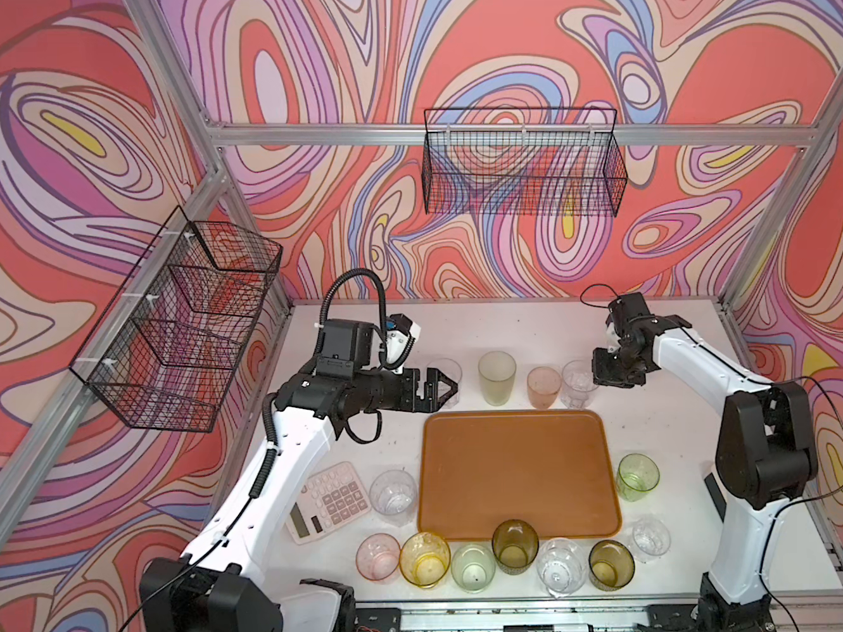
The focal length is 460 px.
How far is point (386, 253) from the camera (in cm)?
115.5
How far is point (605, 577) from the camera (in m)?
0.81
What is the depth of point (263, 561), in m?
0.44
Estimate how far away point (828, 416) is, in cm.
91.1
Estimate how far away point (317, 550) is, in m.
0.84
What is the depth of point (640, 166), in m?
0.99
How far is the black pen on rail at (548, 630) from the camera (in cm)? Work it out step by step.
Edges: (501, 631), (594, 629)
True size ~ 14.9 cm
Size in pixels = sqrt((594 - 501)**2 + (631 - 629)**2) = 93 px
Distance = focal length * true size / size in pixels = 460 * 14.9 / 93 = 73.7 cm
